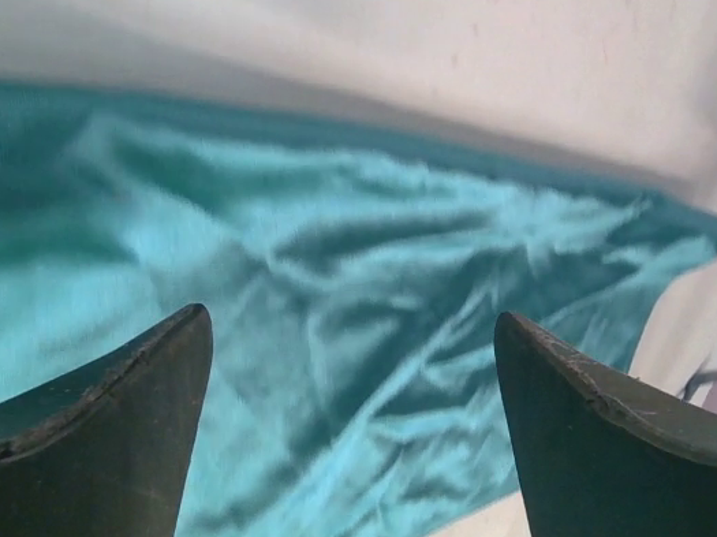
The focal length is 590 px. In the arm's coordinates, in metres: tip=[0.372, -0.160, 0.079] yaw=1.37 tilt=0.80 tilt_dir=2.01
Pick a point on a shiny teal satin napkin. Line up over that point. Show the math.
Shiny teal satin napkin: at (354, 239)
Going straight down, the gripper lands at: (226, 247)
Offset right in the image ≈ 0.053 m
Offset up in the image ≈ -0.012 m
Image right, in the arm's axes = (cos(yaw), sin(yaw)) = (cos(1.37), sin(1.37)) = (0.199, 0.980)
Image up, in the arm's axes = (-sin(yaw), cos(yaw)) = (-0.980, 0.199)
Move = offset right × image right + offset up × image up = 0.053 × (0.199, 0.980) + (-0.012) × (-0.980, 0.199) = (0.022, 0.050) m
New position = tip + move = (0.372, -0.160) + (0.022, 0.050) = (0.394, -0.110) m
Distance to move = √(0.022² + 0.050²) = 0.055 m
Lined up before moving (within 0.02 m)? 0.055 ≥ 0.02, so no
